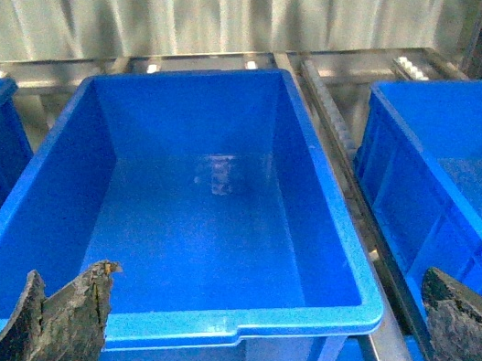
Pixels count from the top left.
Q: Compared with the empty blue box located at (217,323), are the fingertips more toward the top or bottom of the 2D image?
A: The fingertips are nearer the top of the 2D image than the empty blue box located at (217,323).
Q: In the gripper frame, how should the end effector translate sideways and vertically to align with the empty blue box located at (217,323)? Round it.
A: You'd move 2 cm to the left and 15 cm down.
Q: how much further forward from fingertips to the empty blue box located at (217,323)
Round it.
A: 11 cm.
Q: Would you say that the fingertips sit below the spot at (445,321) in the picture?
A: No.
